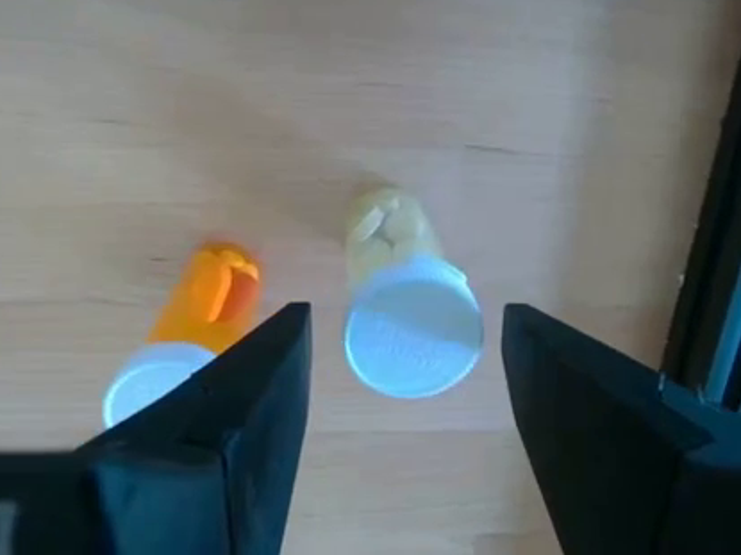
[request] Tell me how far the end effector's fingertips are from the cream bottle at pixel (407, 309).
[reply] 1.1 centimeters
